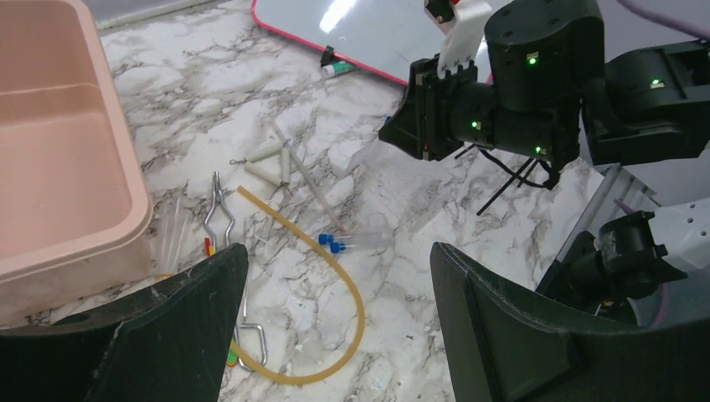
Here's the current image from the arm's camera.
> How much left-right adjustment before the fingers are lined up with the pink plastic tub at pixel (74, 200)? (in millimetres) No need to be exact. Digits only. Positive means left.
310
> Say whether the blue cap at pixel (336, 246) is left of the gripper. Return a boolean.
true
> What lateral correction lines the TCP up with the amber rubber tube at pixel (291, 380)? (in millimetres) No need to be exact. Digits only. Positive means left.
61
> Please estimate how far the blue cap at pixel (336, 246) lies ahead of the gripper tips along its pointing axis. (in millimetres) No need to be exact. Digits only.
173
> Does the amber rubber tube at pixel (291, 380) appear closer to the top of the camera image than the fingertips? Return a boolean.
false
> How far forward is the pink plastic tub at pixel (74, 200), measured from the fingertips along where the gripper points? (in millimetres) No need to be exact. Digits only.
185
